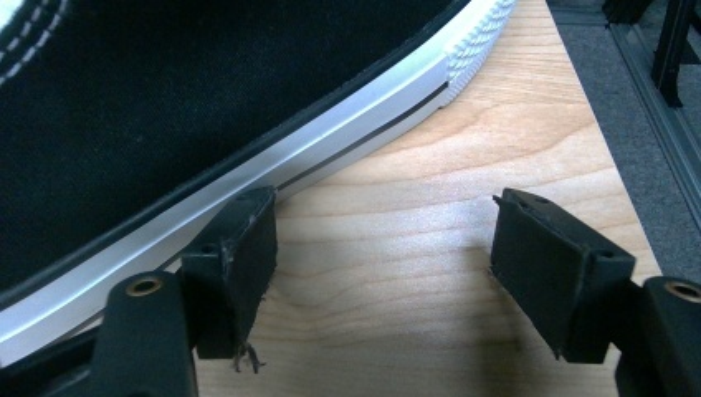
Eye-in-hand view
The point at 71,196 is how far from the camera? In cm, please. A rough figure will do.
8 cm.
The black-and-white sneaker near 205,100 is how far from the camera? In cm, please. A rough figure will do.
8 cm.
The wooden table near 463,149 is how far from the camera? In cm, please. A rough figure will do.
13 cm.
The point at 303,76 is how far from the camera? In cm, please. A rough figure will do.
9 cm.
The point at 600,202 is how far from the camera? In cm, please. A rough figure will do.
12 cm.
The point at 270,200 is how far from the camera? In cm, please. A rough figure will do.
9 cm.
